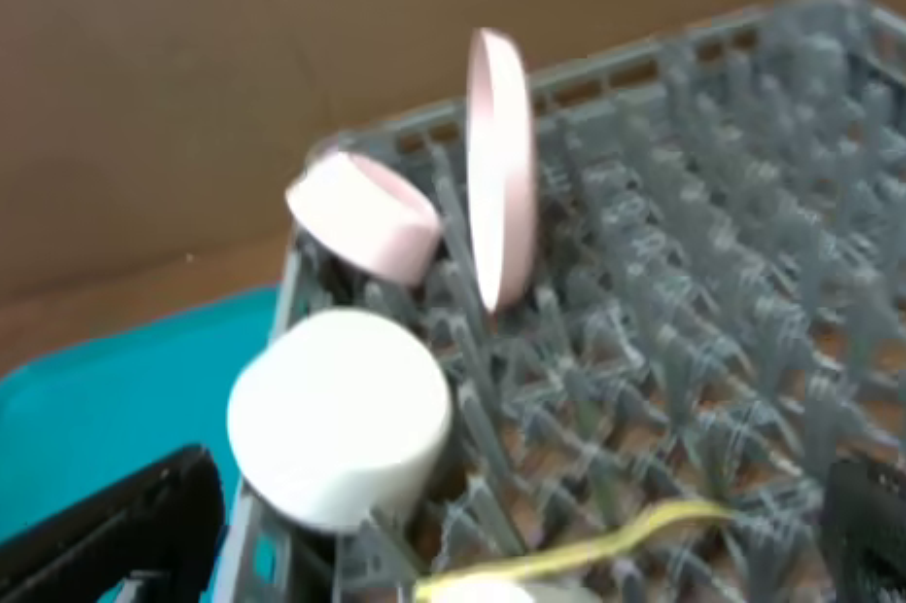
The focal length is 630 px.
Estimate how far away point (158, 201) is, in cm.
63.5
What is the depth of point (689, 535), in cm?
30.4
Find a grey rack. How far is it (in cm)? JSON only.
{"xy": [838, 281], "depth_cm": 40.7}
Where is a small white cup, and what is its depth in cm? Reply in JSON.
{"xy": [341, 395], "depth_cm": 31.7}
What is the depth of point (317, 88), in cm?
57.6
